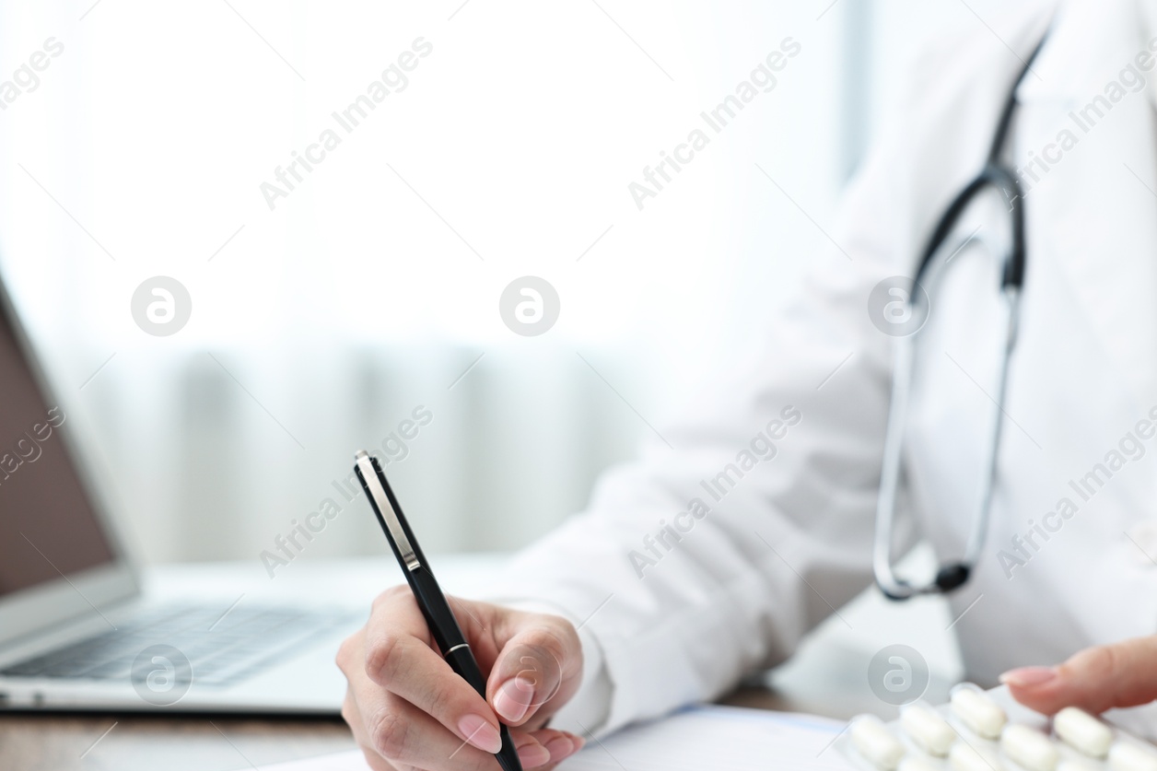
The camera sees the black pen at (431, 599) at a depth of 54.3 cm.
A string stretched from the black pen at (431, 599) to the laptop keyboard at (193, 640) would measure 29.8 cm.
